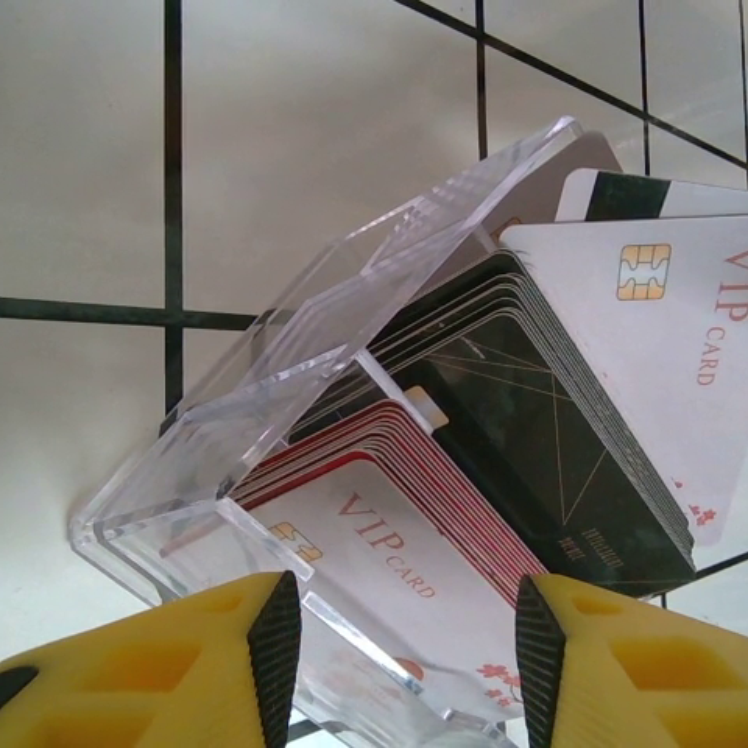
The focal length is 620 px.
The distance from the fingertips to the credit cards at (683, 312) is 2.8 inches.
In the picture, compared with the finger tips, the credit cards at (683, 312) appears higher.
